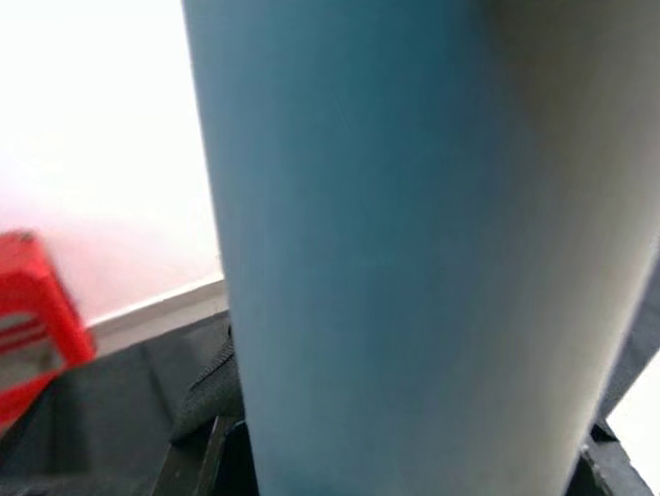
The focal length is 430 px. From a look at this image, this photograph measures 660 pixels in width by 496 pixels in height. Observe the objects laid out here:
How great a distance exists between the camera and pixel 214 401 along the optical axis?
68 mm

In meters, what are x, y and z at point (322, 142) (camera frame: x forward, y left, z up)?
(0.039, 0.001, 0.010)

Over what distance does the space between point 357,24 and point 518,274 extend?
0.028 metres

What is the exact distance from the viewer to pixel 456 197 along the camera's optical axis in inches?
1.54

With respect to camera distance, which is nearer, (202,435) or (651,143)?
(651,143)

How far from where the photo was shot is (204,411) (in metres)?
0.066

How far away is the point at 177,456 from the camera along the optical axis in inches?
2.40

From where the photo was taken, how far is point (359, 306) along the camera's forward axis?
4.5cm

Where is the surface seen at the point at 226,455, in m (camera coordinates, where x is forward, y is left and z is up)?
(0.062, 0.015, -0.031)

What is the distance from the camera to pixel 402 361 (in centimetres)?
4.8

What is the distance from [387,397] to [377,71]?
0.119 ft

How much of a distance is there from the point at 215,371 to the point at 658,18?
0.244ft

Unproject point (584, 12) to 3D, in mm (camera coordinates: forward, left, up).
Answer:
(34, -21, 19)

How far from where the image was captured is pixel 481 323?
0.045m

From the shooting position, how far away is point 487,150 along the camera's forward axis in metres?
0.037

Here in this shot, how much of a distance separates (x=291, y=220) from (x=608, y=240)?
33 millimetres

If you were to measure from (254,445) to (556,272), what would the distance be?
0.047 m

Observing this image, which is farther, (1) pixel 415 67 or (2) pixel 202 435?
(2) pixel 202 435

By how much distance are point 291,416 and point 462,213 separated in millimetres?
35

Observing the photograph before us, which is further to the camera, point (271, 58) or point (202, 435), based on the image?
point (202, 435)

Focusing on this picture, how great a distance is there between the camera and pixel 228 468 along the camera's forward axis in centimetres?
6.2
